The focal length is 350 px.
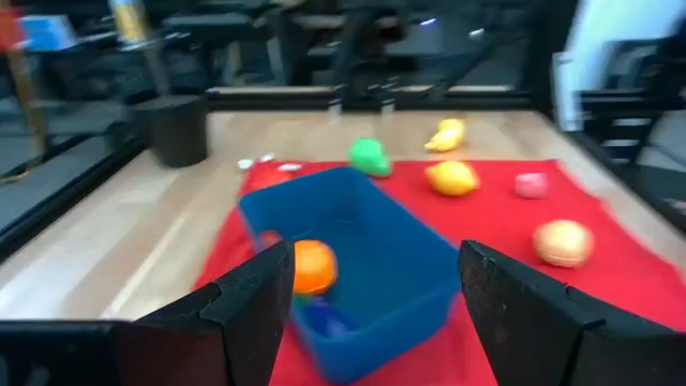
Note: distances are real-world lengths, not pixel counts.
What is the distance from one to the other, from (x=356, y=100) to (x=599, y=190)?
1.461 feet

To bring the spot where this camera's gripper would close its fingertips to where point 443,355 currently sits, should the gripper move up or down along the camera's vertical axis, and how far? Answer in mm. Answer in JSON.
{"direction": "down", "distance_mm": 95}

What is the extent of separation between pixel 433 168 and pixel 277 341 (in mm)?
375

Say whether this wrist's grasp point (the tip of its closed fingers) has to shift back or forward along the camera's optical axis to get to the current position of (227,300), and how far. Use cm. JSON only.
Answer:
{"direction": "back", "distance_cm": 4.2}

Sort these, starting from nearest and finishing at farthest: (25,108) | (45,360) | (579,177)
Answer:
1. (45,360)
2. (579,177)
3. (25,108)

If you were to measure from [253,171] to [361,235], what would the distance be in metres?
0.207

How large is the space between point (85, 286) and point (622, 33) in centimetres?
96.1

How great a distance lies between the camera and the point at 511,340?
0.254 ft

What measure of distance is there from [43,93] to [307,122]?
13.600 ft

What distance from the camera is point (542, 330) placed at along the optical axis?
0.067 m

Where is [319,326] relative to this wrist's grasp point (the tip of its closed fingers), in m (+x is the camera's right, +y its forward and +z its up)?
(-0.028, 0.137, -0.073)

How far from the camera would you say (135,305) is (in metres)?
0.298

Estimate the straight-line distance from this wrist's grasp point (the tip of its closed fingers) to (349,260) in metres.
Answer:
0.234

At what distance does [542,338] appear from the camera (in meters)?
0.067

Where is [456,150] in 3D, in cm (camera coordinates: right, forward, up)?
(17.3, 54.2, 7.1)

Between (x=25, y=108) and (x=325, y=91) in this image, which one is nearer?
(x=325, y=91)

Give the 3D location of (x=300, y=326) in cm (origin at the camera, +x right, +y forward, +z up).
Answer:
(-2.8, 21.9, -8.2)

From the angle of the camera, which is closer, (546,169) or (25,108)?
(546,169)

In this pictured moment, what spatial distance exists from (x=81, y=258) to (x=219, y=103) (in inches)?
18.24

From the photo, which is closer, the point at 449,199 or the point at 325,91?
the point at 449,199

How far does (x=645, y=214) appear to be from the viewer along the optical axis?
391mm

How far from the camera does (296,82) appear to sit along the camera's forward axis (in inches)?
39.81

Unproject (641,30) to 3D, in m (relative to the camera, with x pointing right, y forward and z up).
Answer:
(0.579, 0.673, 0.324)

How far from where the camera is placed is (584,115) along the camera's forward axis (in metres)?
0.682

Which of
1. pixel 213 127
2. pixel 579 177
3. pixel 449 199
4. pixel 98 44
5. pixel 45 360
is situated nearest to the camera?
pixel 45 360

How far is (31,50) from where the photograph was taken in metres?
1.786

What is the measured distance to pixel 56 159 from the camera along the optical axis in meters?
2.487
